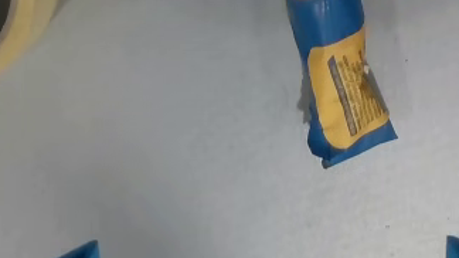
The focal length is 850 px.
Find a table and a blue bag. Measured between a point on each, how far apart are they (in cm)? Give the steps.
Table: pixel (176, 186), depth: about 42.9 cm
Blue bag: pixel (336, 44), depth: about 36.7 cm
Gap across the image: about 9.5 cm
Depth gap = 42.9 - 36.7 = 6.2 cm
Distance = sqrt(gap across the image^2 + depth gap^2) = sqrt(9.5^2 + 6.2^2) = 11.3 cm
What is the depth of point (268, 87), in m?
0.409
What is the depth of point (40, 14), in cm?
36.1
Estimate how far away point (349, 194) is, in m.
0.432
